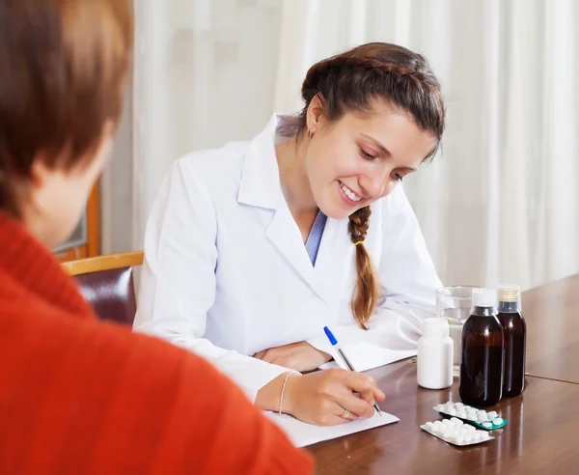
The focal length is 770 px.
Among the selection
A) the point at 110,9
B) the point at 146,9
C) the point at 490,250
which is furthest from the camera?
the point at 146,9

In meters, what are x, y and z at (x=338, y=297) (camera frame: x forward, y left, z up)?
(1.65, -0.10, -0.13)

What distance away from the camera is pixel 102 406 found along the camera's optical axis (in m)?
0.39

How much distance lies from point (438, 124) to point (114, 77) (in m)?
1.13

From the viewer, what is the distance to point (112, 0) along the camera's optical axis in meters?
0.45

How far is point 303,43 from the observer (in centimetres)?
282

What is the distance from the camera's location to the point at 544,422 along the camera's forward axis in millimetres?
1111

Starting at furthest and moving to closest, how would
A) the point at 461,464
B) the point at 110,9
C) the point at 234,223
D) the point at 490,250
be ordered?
the point at 490,250 → the point at 234,223 → the point at 461,464 → the point at 110,9

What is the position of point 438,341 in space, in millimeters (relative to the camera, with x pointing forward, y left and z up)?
(1267, -244, -170)

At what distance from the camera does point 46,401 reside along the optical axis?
38 cm

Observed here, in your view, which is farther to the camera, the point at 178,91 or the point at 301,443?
the point at 178,91

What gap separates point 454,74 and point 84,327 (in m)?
2.43

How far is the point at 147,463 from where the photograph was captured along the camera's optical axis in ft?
1.29

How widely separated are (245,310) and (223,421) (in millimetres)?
1166

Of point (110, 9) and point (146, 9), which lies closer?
point (110, 9)

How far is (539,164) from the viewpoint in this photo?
258 centimetres

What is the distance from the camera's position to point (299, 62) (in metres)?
2.84

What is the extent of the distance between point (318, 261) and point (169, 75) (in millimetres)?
1837

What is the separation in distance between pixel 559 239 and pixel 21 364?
2399 mm

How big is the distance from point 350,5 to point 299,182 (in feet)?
4.38

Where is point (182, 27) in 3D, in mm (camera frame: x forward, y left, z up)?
(3195, 440, 866)

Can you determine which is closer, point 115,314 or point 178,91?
point 115,314

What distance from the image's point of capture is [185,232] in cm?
149
